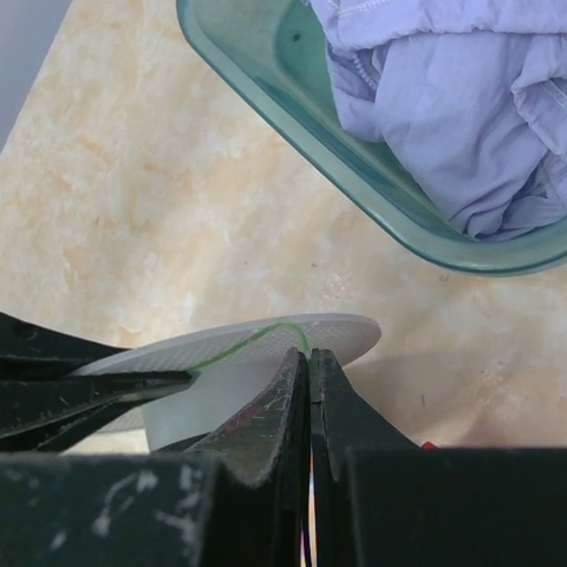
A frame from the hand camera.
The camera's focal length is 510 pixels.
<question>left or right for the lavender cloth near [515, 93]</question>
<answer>right</answer>
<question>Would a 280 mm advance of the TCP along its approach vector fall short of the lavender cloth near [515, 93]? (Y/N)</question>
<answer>N</answer>
